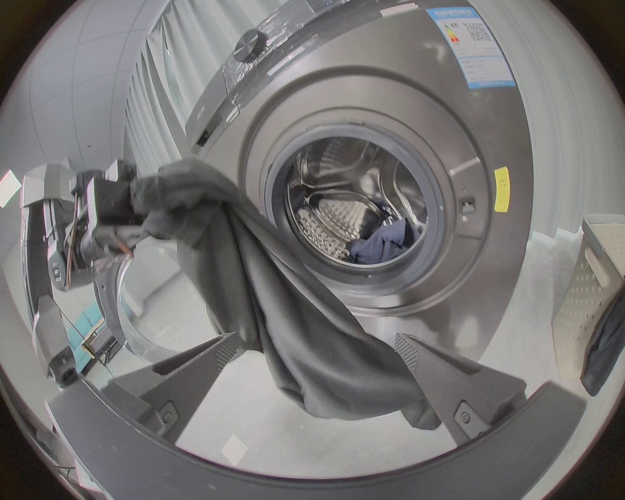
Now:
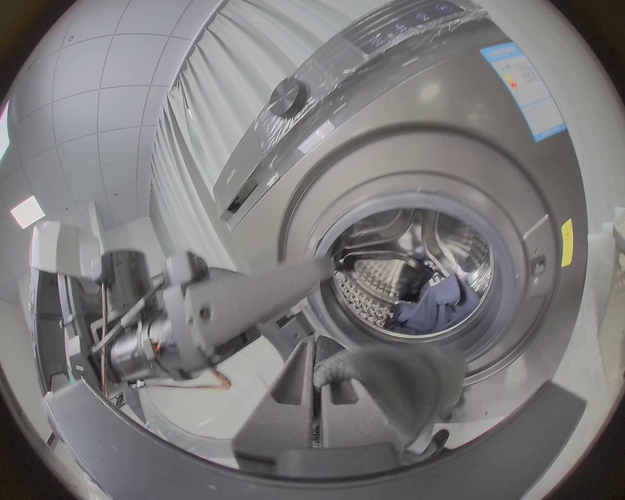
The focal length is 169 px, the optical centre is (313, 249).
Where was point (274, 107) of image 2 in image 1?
[238, 53]
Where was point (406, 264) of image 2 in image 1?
[366, 207]
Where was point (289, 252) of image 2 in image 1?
[247, 180]
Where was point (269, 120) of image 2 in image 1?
[233, 64]
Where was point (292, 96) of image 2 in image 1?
[252, 44]
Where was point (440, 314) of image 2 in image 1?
[385, 250]
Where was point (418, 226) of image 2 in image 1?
[377, 171]
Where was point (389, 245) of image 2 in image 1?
[349, 187]
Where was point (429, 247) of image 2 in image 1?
[388, 194]
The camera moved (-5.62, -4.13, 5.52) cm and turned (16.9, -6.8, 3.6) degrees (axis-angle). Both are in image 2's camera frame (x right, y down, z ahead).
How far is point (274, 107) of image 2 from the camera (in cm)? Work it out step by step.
Same point in image 1: (238, 53)
Lens distortion: too large to triangulate
Depth ≈ 18.8 cm
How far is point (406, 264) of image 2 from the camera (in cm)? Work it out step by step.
Same point in image 1: (366, 207)
Lens distortion: too large to triangulate
Depth ≈ 49.3 cm
